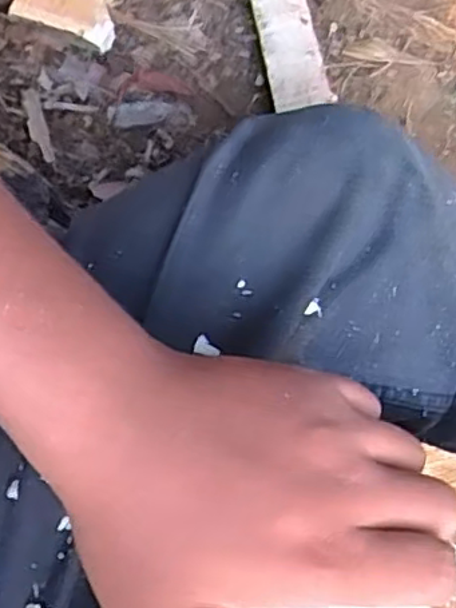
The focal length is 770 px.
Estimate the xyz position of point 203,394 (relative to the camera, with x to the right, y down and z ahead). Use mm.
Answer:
(-8, 31, 266)

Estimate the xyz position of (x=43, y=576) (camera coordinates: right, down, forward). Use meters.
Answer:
(-0.074, 0.110, 0.324)

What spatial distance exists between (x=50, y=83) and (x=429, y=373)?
0.428 m

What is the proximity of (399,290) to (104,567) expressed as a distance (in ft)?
0.747

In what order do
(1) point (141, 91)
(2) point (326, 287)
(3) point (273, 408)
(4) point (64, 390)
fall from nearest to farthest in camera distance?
(4) point (64, 390) < (3) point (273, 408) < (2) point (326, 287) < (1) point (141, 91)

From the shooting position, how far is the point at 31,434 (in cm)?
25.3

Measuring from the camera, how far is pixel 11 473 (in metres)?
0.332

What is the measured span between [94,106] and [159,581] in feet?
1.728

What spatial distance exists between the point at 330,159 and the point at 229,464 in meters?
0.210

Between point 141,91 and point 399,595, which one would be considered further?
point 141,91

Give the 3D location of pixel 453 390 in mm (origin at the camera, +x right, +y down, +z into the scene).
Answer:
(127, 49, 430)

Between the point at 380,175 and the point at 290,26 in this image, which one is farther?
the point at 290,26

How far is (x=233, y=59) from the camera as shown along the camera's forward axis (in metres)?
0.731

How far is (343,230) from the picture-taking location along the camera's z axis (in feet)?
1.321

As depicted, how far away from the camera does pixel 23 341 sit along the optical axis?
0.810ft

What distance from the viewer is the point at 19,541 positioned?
1.062ft

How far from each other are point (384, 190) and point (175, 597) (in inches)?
10.01

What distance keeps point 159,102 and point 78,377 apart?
19.81 inches

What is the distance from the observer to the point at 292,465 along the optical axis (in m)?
0.262

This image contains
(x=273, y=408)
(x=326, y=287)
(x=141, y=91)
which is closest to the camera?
(x=273, y=408)

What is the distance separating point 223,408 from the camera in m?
0.265

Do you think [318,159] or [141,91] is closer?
[318,159]

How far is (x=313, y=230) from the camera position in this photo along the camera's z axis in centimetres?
39.7
